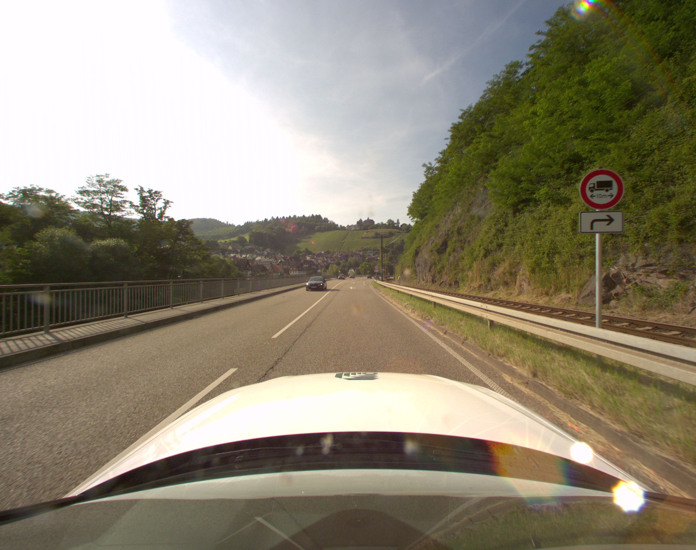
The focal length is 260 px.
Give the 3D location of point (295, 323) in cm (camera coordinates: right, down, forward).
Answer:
(-186, 160, 846)

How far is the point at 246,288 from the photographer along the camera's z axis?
769 inches

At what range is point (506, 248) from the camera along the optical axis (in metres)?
19.5

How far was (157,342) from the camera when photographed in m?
6.23

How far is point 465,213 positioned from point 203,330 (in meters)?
28.7

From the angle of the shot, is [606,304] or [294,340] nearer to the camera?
[294,340]

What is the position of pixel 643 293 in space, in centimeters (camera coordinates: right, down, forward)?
(1169, 81, 1047)

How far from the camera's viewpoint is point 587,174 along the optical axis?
150 inches

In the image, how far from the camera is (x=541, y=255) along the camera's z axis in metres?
15.8

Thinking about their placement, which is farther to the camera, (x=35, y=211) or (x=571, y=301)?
(x=35, y=211)

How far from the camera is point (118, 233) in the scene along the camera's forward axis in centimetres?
4150

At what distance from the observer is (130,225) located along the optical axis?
42530 mm

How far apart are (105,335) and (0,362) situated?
2.00 metres

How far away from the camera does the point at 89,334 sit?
652 centimetres

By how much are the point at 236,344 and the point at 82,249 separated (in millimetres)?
38282

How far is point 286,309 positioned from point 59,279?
3332 centimetres

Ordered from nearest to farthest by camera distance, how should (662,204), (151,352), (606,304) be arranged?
1. (151,352)
2. (662,204)
3. (606,304)

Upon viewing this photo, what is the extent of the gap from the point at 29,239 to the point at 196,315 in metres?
42.0

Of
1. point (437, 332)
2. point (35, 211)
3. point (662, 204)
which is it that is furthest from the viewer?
point (35, 211)

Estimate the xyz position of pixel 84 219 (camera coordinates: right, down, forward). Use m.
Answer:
(-43.32, -8.63, 42.04)

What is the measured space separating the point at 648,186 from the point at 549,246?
4772 millimetres

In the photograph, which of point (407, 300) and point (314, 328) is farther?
point (407, 300)

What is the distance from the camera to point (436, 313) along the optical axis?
7.82 meters
